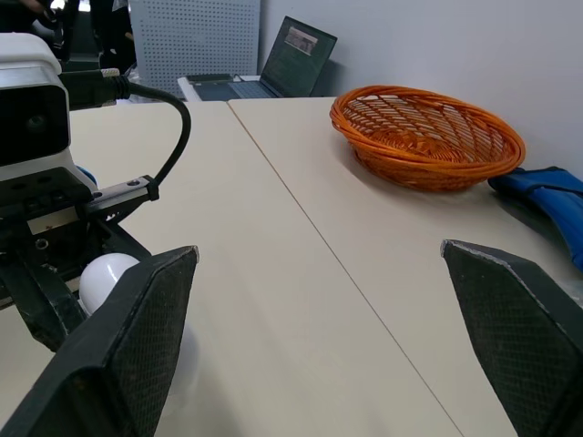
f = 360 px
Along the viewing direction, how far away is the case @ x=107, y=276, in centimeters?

about 11.5 cm

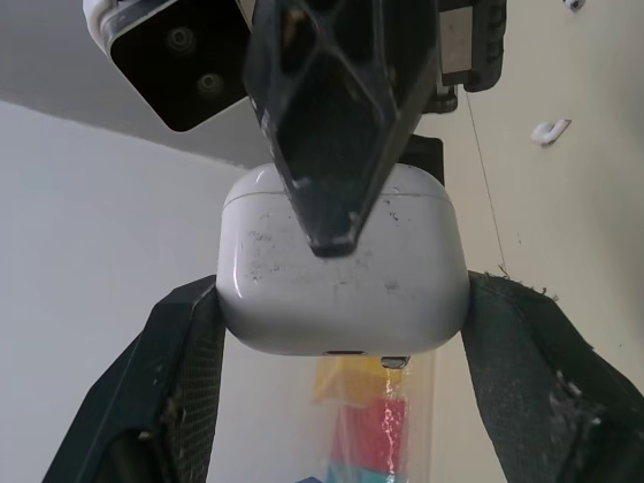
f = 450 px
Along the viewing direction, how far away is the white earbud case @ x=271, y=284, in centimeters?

about 8.9 cm

